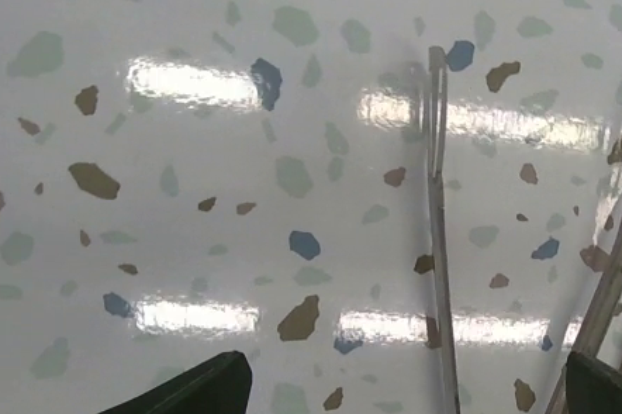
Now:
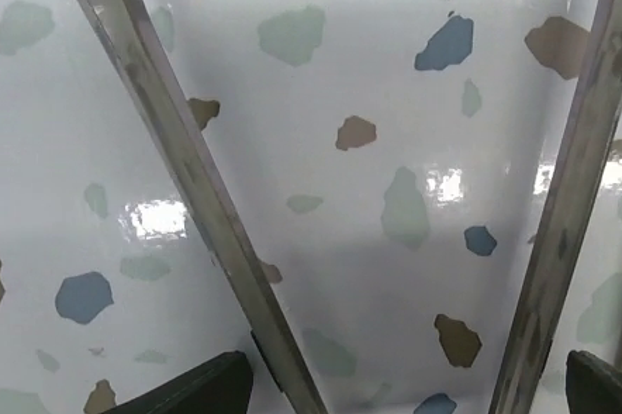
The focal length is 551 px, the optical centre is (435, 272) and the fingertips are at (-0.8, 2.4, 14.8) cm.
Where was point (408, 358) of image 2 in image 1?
[497, 401]
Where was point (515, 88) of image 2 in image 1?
[572, 273]
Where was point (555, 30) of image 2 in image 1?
[592, 250]
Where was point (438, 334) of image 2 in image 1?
[515, 390]
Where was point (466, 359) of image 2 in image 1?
[526, 407]
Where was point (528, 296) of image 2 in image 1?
[564, 376]
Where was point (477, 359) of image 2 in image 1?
[532, 408]
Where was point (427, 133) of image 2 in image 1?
[530, 286]
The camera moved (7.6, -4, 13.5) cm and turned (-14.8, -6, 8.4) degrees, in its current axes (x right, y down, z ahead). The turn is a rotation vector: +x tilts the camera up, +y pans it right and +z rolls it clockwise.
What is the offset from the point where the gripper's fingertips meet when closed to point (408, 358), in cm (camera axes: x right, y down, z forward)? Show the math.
Match in image 1: (497, 401)
Lens distortion: small
Corrected for the turn = (497, 401) rotated by (14.8, 6, -8.4) degrees = (562, 243)
Shift in x = 562 - 408 = 154 px
Pixels from centre = 562 - 435 = 127 px
Depth = (focal length × move right - pixels from centre × move ahead) / shift = (551 × 7.6 - 127 × 13.5) / 154 = (4187.6 - 1714.5) / 154 = 2473.1 / 154 = 16.1 cm
Right of the camera = (x - centre x) × depth / focal length = (408 - 435) × 16.1 / 551 = -0.8 cm
Down from the camera = (y - centre y) × depth / focal length = (358 - 272) × 16.1 / 551 = 2.5 cm
From the fingertips = (right, down, depth) - fingertips = (-0.8, 2.5, 16.1) - (-0.8, 2.4, 14.8) = (0.0, 0.1, 1.3) cm
Would the fingertips close on that exact spot? maybe
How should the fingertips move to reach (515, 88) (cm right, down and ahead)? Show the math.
Match in image 1: (572, 273)
Lens distortion: small
Corrected for the turn = (572, 273) rotated by (14.8, 6, -8.4) degrees = (630, 99)
Shift in x = 630 - 515 = 115 px
Pixels from centre = 630 - 435 = 195 px
Depth = (focal length × move right - pixels from centre × move ahead) / shift = (551 × 7.6 - 195 × 13.5) / 115 = (4187.6 - 2632.5) / 115 = 1555.1 / 115 = 13.5 cm
Right of the camera = (x - centre x) × depth / focal length = (515 - 435) × 13.5 / 551 = 2.0 cm
Down from the camera = (y - centre y) × depth / focal length = (88 - 272) × 13.5 / 551 = -4.5 cm
From the fingertips = (right, down, depth) - fingertips = (2.0, -4.5, 13.5) - (-0.8, 2.4, 14.8) = (2.8, -6.9, -1.3) cm
Would the fingertips close on that exact spot? no
